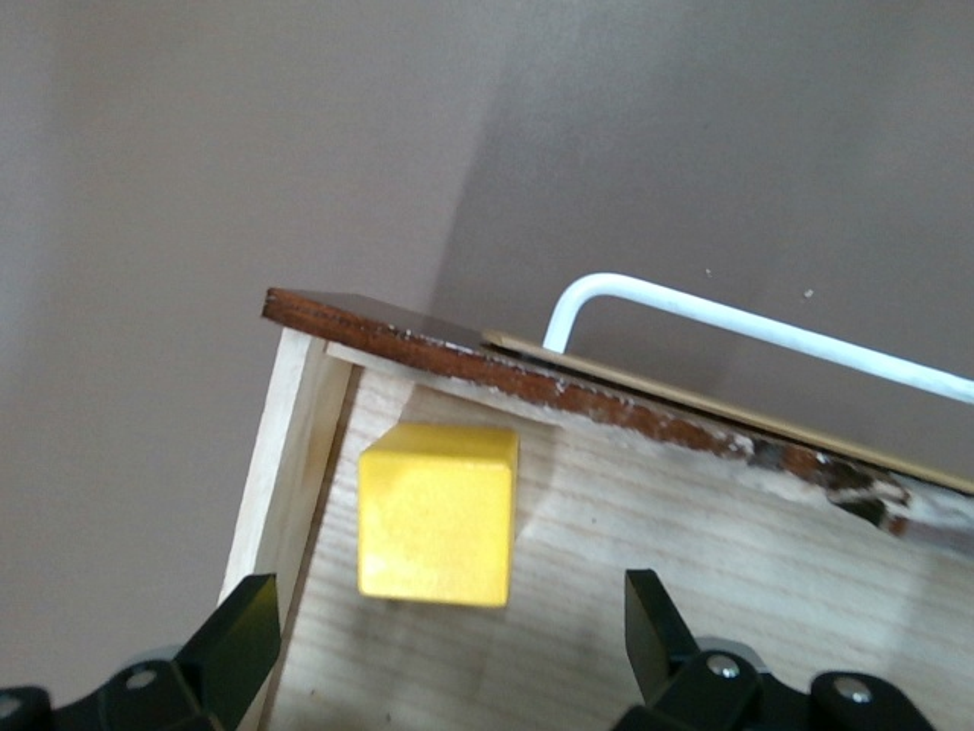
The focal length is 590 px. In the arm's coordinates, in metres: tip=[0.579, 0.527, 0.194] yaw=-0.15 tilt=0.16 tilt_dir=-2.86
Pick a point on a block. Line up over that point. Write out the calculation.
Block: pixel (436, 513)
Going straight down, the gripper lands at: (468, 537)
Error right in the picture: about -0.010 m
Error up in the picture: about 0.008 m
Picture right, in the arm's axes = (cos(yaw), sin(yaw)) = (cos(-0.15), sin(-0.15)) = (0.989, -0.149)
Picture up, in the arm's axes = (-sin(yaw), cos(yaw)) = (0.149, 0.989)
Move = error right * picture right + error up * picture up = -0.010 * (0.989, -0.149) + 0.008 * (0.149, 0.989) = (-0.009, 0.009) m
Target = tip + move = (0.579, 0.527) + (-0.009, 0.009) = (0.570, 0.536) m
Distance to move = sqrt((-0.009)^2 + 0.009^2) = 0.013 m
Lined up already (within 0.02 m)? 0.013 < 0.02, so yes
